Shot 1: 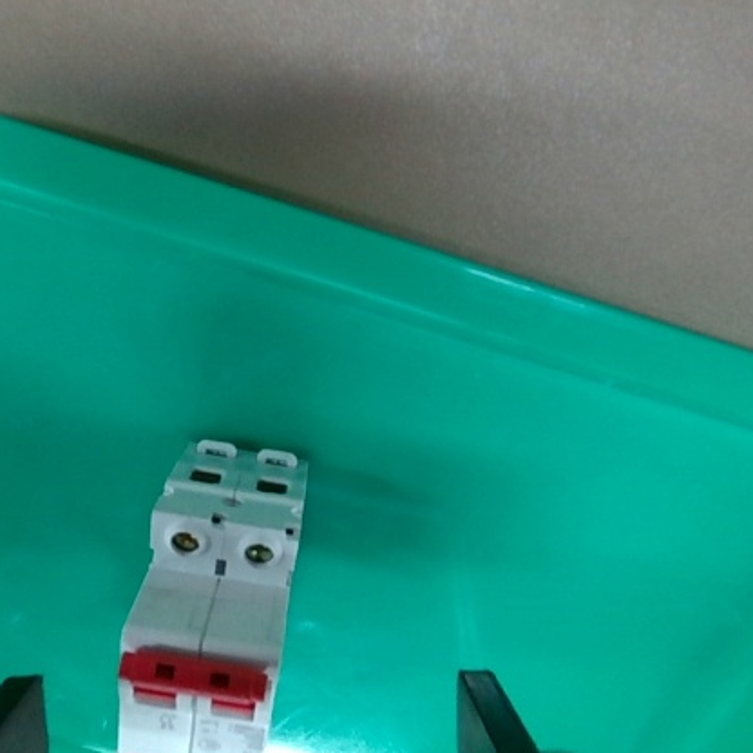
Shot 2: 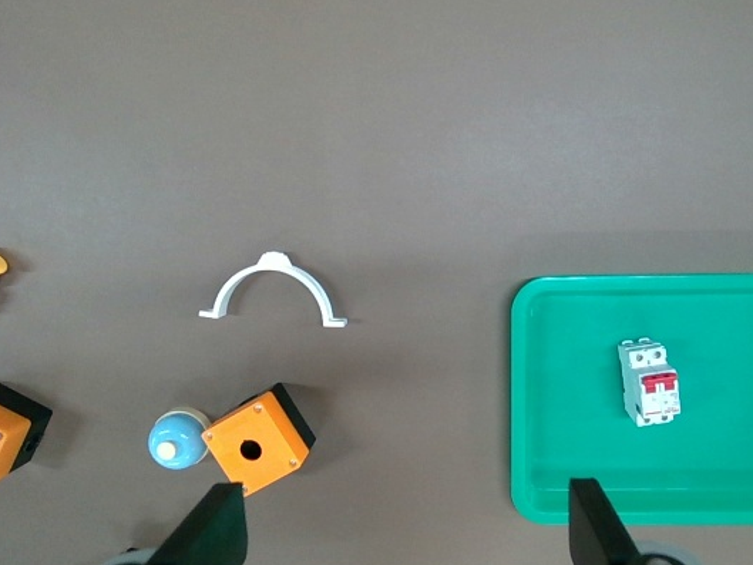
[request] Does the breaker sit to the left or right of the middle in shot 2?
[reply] right
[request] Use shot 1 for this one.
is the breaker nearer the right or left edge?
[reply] left
